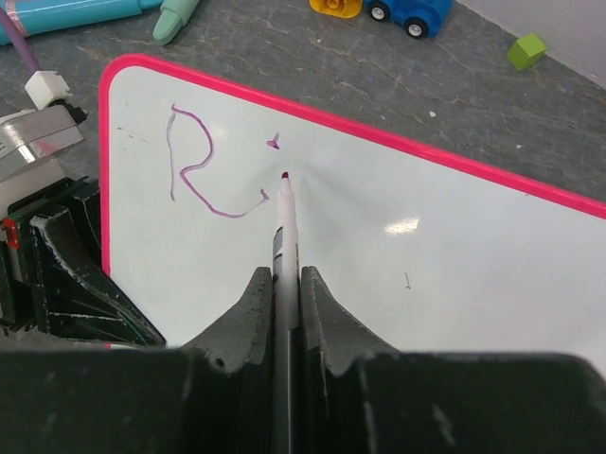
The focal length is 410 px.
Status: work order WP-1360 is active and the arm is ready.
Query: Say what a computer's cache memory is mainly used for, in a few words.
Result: Quick access to frequently used data
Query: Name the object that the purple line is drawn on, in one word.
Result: Whiteboard
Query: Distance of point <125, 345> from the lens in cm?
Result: 29.4 centimeters
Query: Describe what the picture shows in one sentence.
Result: A gripper holds a red-tipped marker over a pink-edged whiteboard with a purple line drawn on it, with another gripper at the left and colourful toys on the grey surface behind.
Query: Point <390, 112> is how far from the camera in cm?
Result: 45.5 centimeters
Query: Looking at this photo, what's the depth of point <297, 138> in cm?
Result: 19.7 centimeters
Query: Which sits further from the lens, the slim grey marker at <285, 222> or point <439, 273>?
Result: Point <439, 273>
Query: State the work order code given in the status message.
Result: WP-1360
